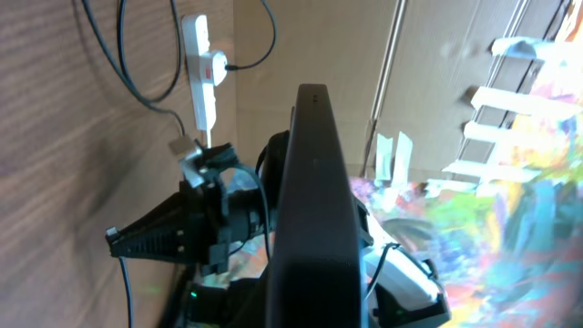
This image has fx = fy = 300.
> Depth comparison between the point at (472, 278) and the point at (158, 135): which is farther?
The point at (472, 278)
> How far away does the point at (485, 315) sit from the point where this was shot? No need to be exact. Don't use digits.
One hundred forty-two centimetres
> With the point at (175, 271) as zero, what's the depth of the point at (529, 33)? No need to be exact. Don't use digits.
Twenty-four centimetres
